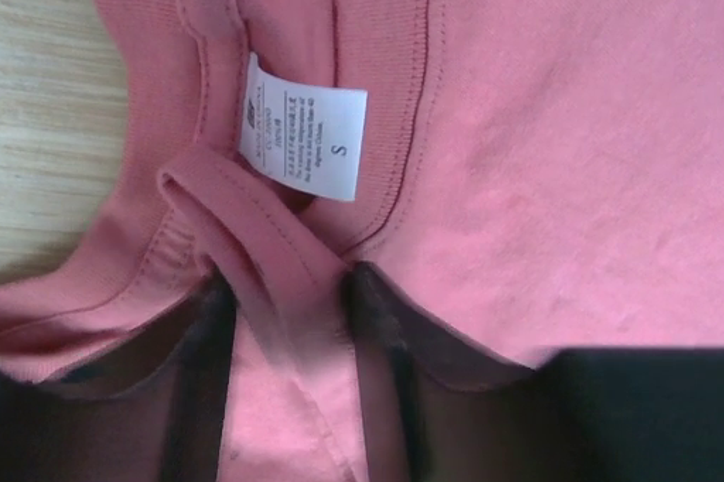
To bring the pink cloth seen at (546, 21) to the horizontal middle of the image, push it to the left.
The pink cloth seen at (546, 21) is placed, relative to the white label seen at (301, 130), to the right in this shot.
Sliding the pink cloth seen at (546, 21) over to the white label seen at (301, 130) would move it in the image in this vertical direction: down.
